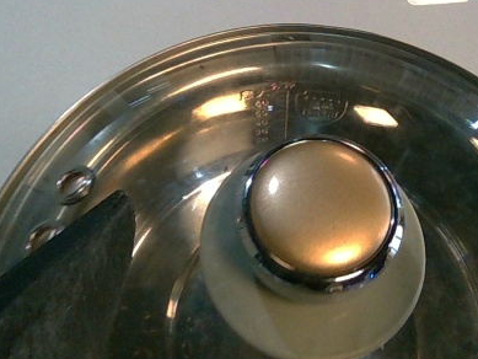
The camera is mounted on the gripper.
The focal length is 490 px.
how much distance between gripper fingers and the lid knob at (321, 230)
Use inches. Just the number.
0.8
